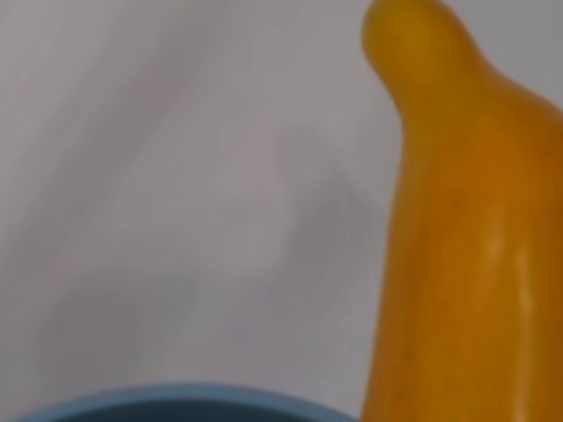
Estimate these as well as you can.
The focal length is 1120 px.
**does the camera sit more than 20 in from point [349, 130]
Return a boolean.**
False

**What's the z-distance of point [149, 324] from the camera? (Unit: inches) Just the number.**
10

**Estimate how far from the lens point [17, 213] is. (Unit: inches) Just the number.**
11

